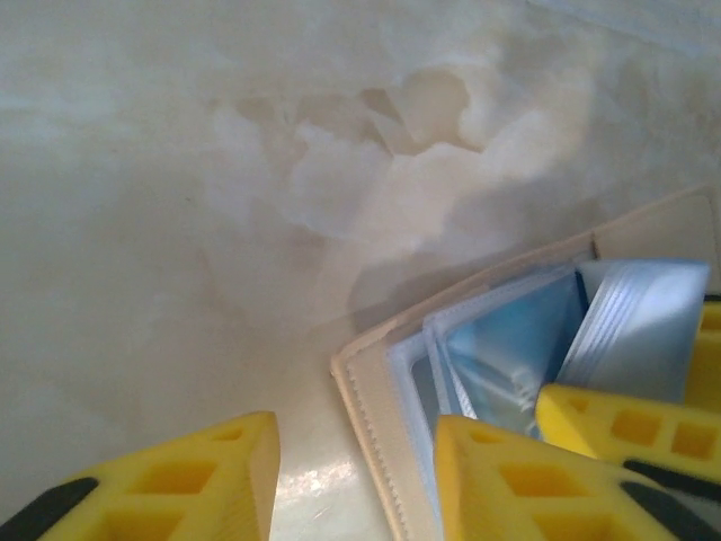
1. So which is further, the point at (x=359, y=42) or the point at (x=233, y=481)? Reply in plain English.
Comparing the point at (x=233, y=481) and the point at (x=359, y=42), the more distant object is the point at (x=359, y=42).
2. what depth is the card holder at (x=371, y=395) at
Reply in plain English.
The z-distance from the camera to the card holder at (x=371, y=395) is 12.8 cm.
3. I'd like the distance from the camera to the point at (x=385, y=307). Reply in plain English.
The depth of the point at (x=385, y=307) is 13.1 cm.
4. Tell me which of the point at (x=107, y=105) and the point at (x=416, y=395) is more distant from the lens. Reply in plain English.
Given the point at (x=107, y=105) and the point at (x=416, y=395), the farther one from the lens is the point at (x=416, y=395).
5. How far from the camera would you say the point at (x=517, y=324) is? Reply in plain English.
The point at (x=517, y=324) is at a depth of 13.3 cm.
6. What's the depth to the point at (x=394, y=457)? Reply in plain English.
The point at (x=394, y=457) sits 13.1 cm from the camera.
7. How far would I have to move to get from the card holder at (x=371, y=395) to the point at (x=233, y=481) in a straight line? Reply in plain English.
The vector from the card holder at (x=371, y=395) to the point at (x=233, y=481) has a length of 6.8 cm.
